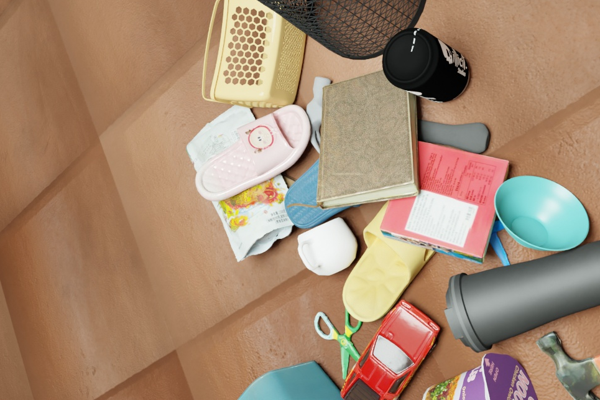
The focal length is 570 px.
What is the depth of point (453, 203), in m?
0.77
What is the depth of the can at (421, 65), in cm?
79.0
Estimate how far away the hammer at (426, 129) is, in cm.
88.5
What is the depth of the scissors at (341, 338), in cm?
92.6
